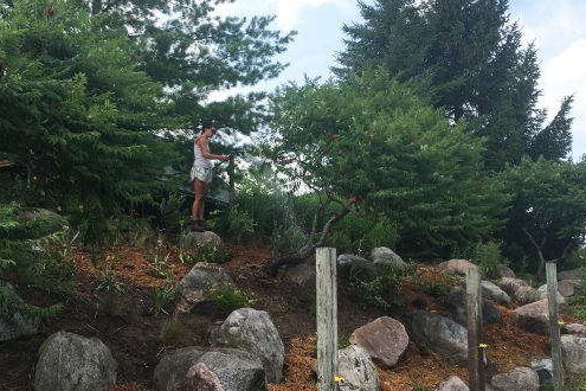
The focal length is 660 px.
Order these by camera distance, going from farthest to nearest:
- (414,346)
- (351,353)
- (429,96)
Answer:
(429,96)
(414,346)
(351,353)

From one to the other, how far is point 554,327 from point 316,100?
5.11 meters

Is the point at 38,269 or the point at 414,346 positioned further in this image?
the point at 414,346

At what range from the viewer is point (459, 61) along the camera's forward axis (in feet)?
88.2

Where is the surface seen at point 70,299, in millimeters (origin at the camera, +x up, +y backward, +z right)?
(-1113, -7072, -2391)

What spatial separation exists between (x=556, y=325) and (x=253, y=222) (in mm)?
5522

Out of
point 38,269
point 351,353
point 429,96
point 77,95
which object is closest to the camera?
point 77,95

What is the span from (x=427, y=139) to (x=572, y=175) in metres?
11.8

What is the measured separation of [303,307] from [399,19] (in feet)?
65.1

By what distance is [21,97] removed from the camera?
15.9 ft

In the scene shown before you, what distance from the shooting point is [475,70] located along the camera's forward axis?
26.9 m

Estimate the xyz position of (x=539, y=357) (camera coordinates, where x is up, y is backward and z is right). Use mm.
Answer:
(-2746, -11172, 4184)

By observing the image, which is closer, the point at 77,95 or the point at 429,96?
the point at 77,95

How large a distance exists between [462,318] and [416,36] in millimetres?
17832

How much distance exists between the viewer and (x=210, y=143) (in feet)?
45.2

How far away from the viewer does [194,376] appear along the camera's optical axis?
5.91 meters

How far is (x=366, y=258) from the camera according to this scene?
12.3m

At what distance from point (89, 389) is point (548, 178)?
17.8 meters

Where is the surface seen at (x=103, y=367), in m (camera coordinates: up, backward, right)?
(-1.58, -6.03, -1.74)

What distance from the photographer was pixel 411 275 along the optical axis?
11.9 m

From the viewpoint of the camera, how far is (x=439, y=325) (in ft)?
33.5

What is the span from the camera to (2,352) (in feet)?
19.8

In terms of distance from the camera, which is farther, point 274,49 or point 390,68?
point 390,68
